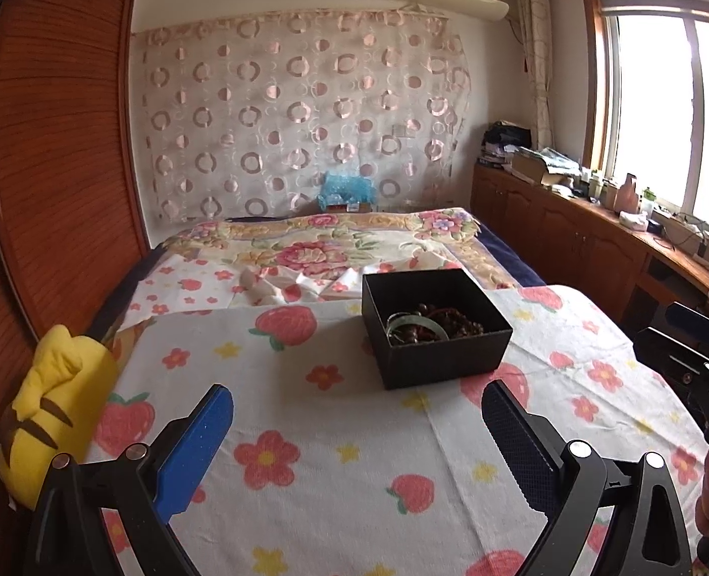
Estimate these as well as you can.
- Is the surface at [157, 209] or is the surface at [402, 472] the farther one from the camera?
- The surface at [157, 209].
- Which is nearer to us in this shot, the surface at [184, 174] or the surface at [107, 184]?
- The surface at [107, 184].
- How far away from the viewer does the surface at [289, 44] sit, in meters?
- 1.51 meters.
- What distance separates the surface at [162, 66] from the camera, in meters?
- 1.37 meters.
- Guess how far the surface at [404, 115] is from the lens. Give it in meters.
- 1.87 meters.
- How long would a straight line from the surface at [289, 44] to the surface at [162, 66] be, in meters?
- 0.87 meters.
